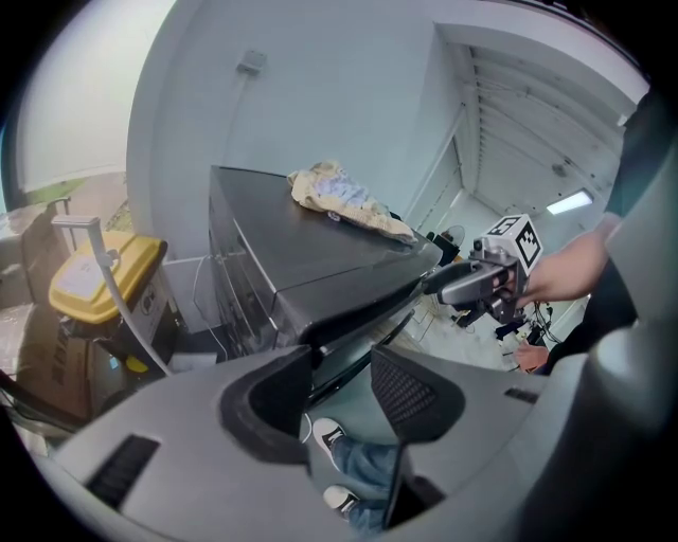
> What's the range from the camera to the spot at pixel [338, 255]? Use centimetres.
Its depth is about 17.2 centimetres.
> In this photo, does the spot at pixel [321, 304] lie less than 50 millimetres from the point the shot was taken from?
no
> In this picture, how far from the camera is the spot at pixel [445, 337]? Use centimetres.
204.0 centimetres or so.
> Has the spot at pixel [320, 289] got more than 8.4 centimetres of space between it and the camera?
yes
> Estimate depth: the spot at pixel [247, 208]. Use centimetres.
That's 18.0 centimetres.
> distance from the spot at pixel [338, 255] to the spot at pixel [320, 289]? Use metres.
Just about 0.062 metres.
